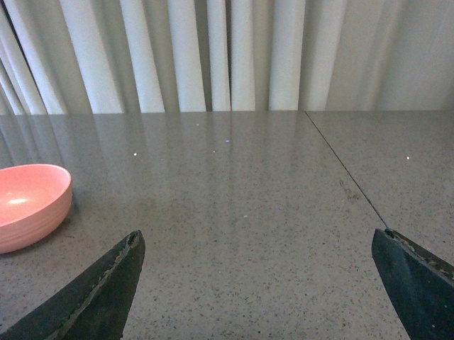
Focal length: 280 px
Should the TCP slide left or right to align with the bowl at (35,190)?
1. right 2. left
2.
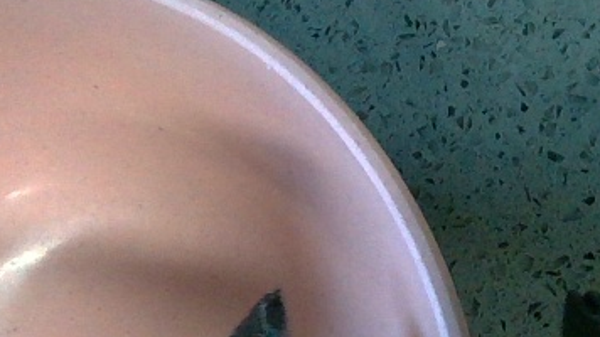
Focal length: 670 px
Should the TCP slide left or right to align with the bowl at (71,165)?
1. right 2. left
2.
